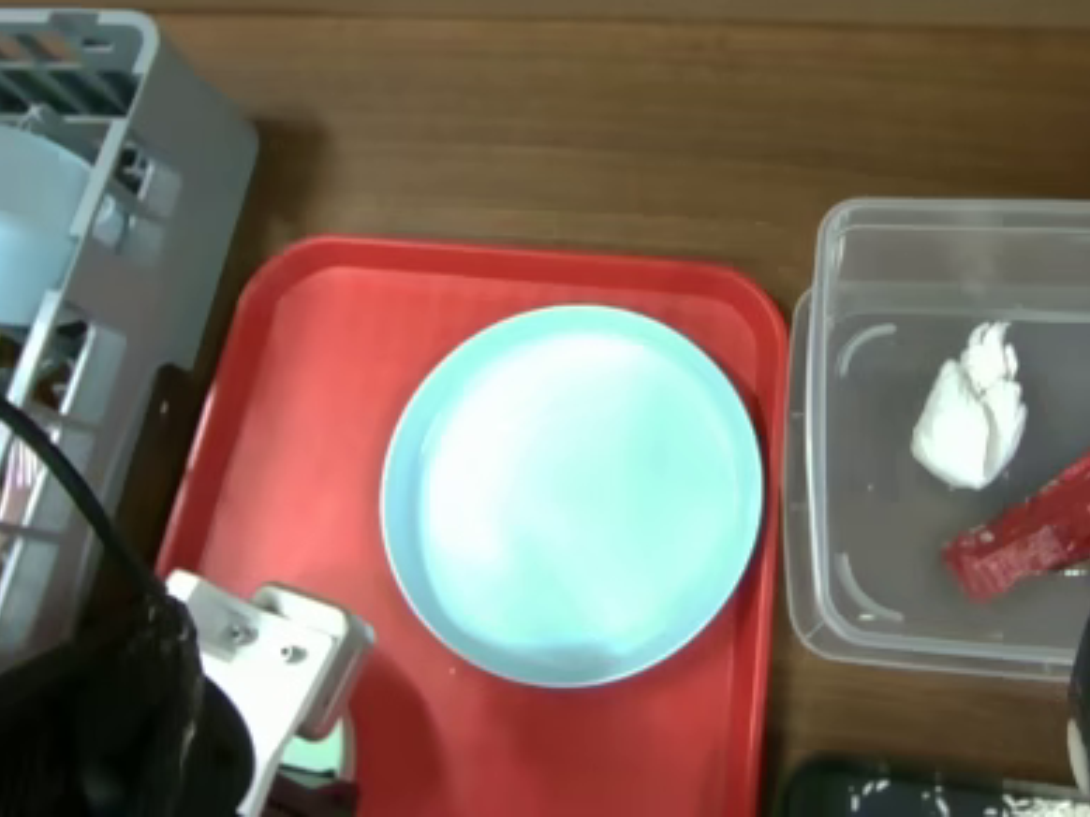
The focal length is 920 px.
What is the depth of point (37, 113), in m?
0.529
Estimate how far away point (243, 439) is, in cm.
48.4
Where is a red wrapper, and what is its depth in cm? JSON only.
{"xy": [1088, 506], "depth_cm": 41.3}
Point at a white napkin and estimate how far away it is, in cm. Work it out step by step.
Pixel: (973, 414)
Endpoints: (947, 485), (1004, 342)
Size in the image = √((1004 − 947)² + (485 − 342)²) = 154 px
True size ≈ 7.5 cm
Depth = focal length × true size / size in the image = 920 × 7.5 / 154 = 44.8 cm
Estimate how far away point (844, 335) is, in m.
0.469
